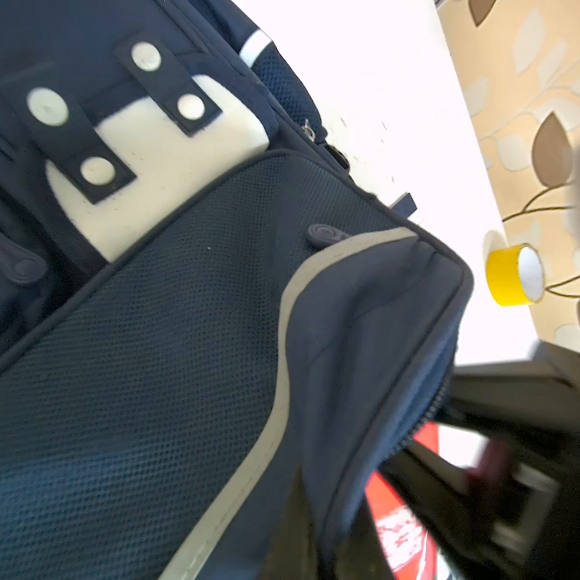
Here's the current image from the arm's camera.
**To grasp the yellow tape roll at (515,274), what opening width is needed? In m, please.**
approximately 0.091 m

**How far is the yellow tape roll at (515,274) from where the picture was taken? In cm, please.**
approximately 47.9 cm

